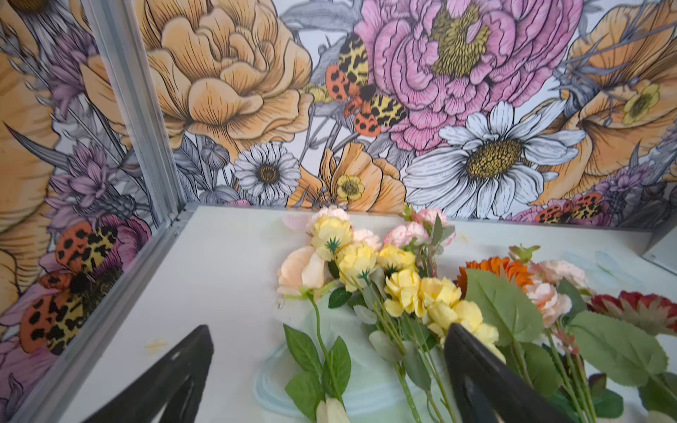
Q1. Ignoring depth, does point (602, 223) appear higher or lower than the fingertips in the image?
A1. higher

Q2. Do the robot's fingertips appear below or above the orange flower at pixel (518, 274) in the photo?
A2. below

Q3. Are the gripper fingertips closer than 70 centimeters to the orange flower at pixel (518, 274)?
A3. yes

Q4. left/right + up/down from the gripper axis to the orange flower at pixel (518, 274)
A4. right: 24.1 centimeters, down: 12.4 centimeters

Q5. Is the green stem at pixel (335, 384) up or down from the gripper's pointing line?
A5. down

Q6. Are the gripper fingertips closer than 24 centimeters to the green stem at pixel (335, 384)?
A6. yes

